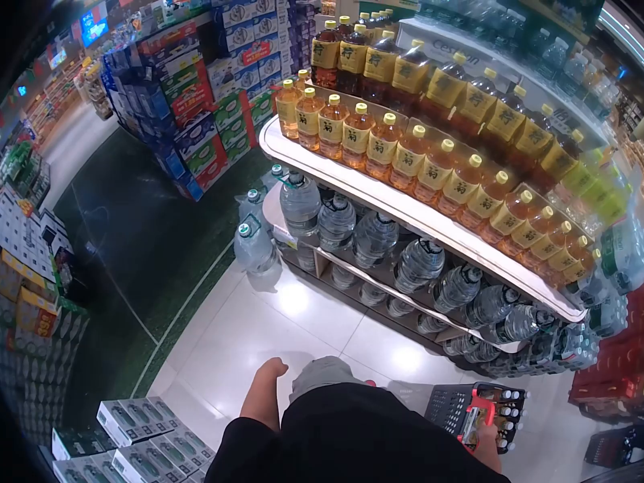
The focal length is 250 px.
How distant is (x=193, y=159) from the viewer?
1655 millimetres

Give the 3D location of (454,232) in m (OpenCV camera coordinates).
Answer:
(0.381, -0.027, 0.647)

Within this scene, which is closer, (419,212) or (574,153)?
(574,153)

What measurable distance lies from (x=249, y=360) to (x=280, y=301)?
1.444 ft

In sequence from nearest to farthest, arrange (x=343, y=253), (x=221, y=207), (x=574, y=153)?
(x=574, y=153), (x=343, y=253), (x=221, y=207)

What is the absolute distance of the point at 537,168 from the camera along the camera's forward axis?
44.0 centimetres

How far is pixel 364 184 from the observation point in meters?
0.74

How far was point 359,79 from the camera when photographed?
590 millimetres

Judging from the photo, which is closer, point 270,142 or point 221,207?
point 270,142

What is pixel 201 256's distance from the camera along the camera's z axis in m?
1.74

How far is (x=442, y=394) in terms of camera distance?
105.0 centimetres

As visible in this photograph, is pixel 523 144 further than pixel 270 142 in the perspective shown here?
No

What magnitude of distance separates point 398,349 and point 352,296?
458 mm

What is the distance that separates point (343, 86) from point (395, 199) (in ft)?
1.24

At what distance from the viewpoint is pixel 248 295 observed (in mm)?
1563

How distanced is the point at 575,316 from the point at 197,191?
2430 mm

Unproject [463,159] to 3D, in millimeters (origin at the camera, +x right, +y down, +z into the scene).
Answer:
(370, -224, 558)

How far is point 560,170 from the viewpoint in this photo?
37.5 centimetres

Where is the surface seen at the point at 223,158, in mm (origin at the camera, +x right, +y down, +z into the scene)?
(-866, -708, 1936)

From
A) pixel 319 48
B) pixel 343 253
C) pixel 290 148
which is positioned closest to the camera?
pixel 319 48

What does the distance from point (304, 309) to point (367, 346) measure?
45.2cm

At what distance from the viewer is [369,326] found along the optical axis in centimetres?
146.3

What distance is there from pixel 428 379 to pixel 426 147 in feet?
4.49
